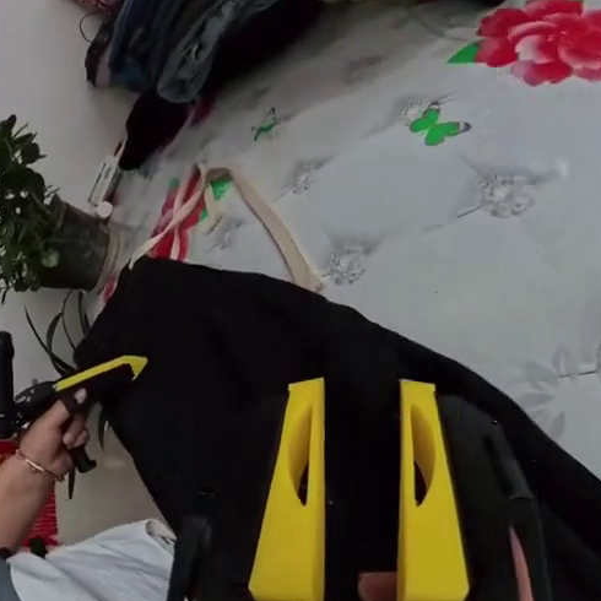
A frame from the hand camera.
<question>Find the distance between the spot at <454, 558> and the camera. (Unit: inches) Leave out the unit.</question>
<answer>2</answer>
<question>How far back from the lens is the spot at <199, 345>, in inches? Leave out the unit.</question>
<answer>13</answer>
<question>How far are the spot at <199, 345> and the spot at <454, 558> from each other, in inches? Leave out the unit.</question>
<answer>12</answer>
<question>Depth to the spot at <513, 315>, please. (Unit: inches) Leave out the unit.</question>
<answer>7</answer>
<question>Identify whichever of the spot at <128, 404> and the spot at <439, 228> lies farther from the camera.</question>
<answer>spot at <128, 404></answer>
